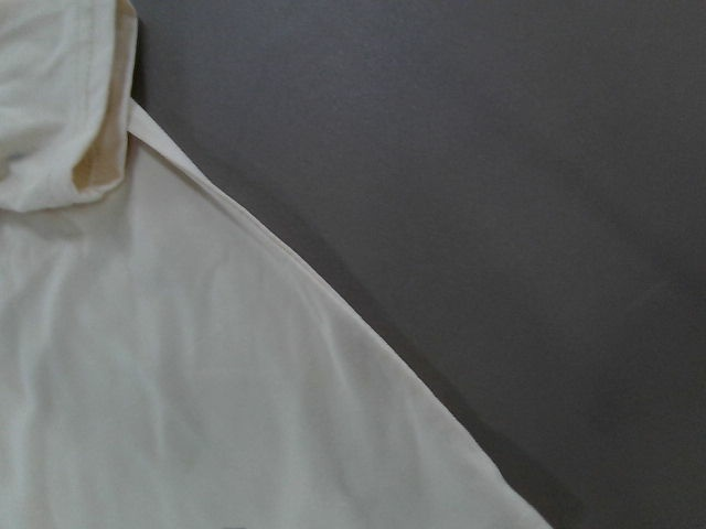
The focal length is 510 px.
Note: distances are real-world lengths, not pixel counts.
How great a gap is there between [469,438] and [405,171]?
9.9 centimetres

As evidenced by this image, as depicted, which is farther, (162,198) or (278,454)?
(162,198)

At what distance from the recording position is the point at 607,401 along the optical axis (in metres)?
0.170

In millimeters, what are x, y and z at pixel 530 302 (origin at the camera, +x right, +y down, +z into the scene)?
(61, 14, 178)

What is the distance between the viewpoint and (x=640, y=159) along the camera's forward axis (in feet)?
0.576

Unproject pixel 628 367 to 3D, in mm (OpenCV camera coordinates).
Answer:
(91, 35, 169)

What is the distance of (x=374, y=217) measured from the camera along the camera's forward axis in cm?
19.3

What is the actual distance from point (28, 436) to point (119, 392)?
0.046 meters

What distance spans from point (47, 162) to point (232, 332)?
107 millimetres

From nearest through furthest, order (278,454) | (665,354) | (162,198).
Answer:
(665,354) < (278,454) < (162,198)

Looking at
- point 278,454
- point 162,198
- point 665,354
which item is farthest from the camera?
point 162,198

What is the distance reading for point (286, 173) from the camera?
0.202 meters

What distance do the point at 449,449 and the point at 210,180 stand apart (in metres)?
0.138

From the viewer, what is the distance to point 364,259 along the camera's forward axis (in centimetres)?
19.2

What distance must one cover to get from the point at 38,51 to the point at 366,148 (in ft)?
0.518

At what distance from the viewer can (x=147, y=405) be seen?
202 mm

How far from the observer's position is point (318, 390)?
18.8cm

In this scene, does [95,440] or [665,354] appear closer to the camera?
[665,354]

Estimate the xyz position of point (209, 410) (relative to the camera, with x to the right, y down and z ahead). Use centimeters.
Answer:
(-5.6, 5.7, 19.6)

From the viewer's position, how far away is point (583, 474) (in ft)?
0.553

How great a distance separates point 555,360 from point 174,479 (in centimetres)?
14.8

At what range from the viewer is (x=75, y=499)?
204mm

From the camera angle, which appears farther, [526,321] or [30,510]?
[30,510]
